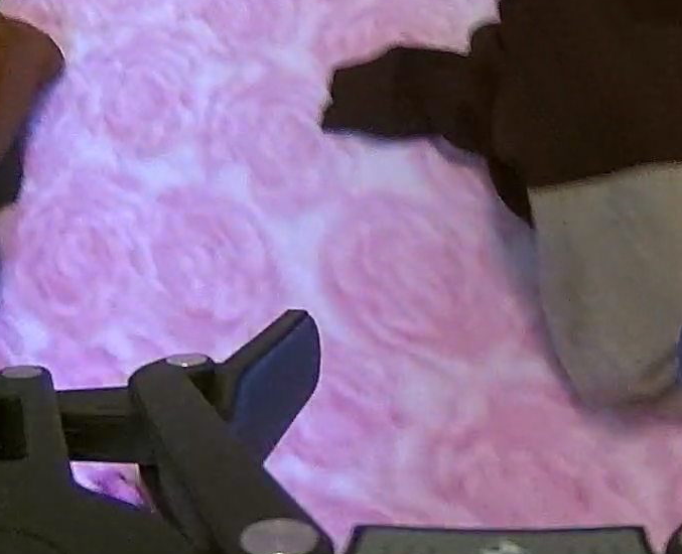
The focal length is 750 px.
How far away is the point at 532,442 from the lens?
0.450 m

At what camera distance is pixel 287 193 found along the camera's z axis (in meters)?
0.545

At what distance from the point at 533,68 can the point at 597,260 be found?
129 mm

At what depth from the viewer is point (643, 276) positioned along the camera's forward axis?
395 millimetres

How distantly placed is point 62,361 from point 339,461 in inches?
8.07

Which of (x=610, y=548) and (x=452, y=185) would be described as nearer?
(x=610, y=548)

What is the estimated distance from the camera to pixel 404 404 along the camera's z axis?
47.0 centimetres

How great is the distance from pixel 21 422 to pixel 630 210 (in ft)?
1.221

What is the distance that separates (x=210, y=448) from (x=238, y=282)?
1.440ft

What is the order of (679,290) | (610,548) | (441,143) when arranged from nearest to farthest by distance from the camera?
(610,548) < (679,290) < (441,143)

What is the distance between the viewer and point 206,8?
627 mm

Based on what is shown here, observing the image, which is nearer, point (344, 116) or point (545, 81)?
point (545, 81)

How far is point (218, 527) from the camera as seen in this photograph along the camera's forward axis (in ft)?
0.232

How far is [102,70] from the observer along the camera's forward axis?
2.010 ft

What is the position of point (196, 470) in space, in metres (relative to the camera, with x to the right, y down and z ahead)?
(-0.016, 0.021, 0.080)

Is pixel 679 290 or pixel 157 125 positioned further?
pixel 157 125

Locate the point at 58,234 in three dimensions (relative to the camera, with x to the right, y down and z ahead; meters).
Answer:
(-0.218, -0.025, 0.550)

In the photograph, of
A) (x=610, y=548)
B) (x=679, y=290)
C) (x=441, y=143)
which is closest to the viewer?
(x=610, y=548)

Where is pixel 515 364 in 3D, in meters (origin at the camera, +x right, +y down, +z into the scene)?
(0.109, 0.057, 0.471)

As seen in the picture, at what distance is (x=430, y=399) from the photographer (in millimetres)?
469

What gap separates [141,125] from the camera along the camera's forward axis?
1.920 ft

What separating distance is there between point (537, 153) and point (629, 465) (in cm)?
20.3

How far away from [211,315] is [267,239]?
6.8 cm
